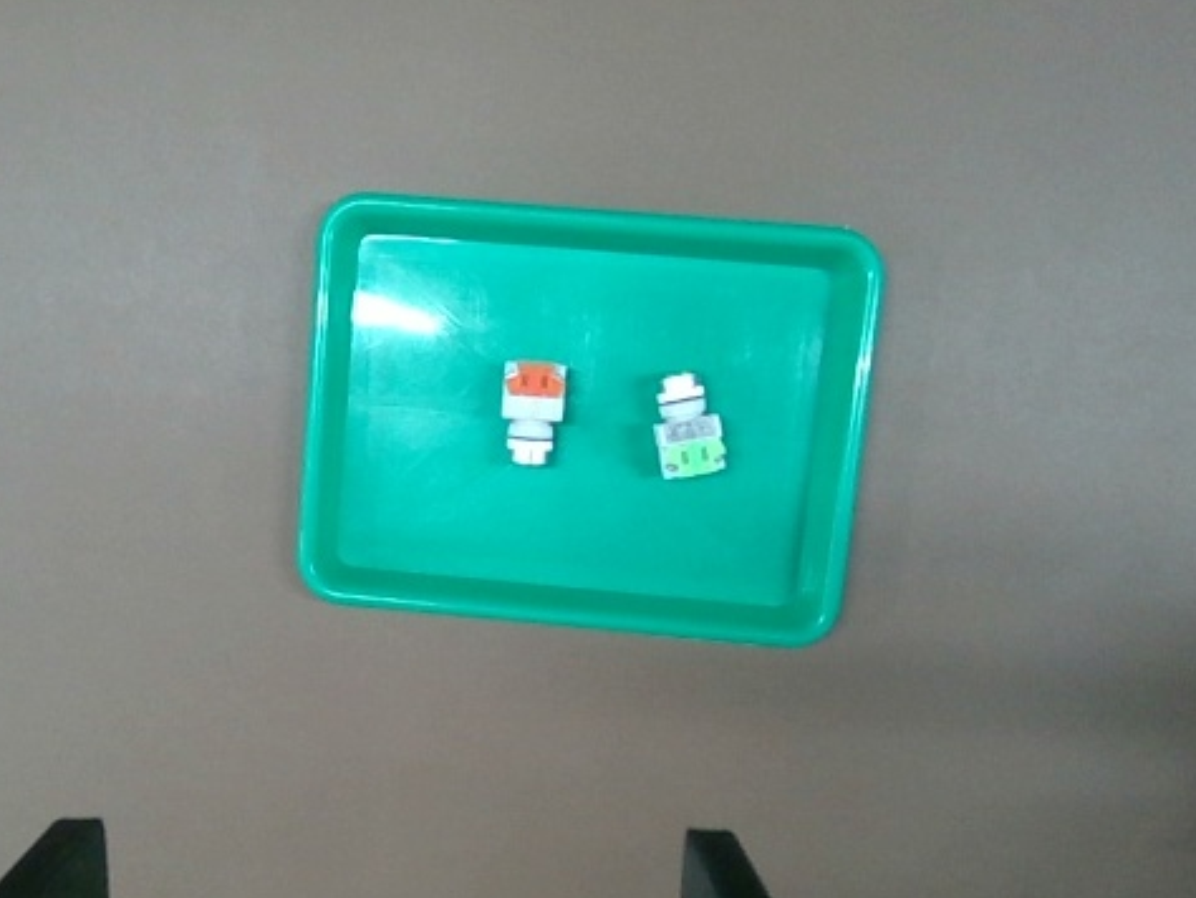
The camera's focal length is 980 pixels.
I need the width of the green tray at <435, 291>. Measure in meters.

approx. 0.338 meters

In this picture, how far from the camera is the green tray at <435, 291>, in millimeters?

approx. 612 millimeters

